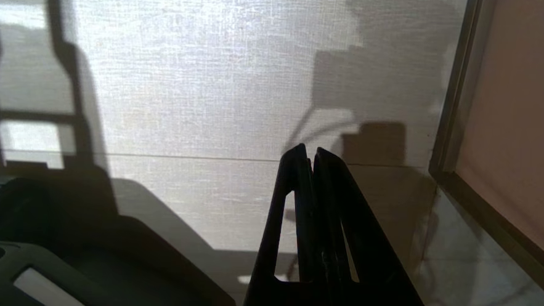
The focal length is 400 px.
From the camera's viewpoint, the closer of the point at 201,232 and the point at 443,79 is the point at 443,79.
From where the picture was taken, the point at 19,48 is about 449 millimetres away.
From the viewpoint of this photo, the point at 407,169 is 478 millimetres away.
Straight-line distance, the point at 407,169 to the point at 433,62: 127 millimetres.
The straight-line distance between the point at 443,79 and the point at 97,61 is 385 millimetres.
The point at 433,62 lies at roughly 438 millimetres from the camera.
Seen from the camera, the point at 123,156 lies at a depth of 488 millimetres.
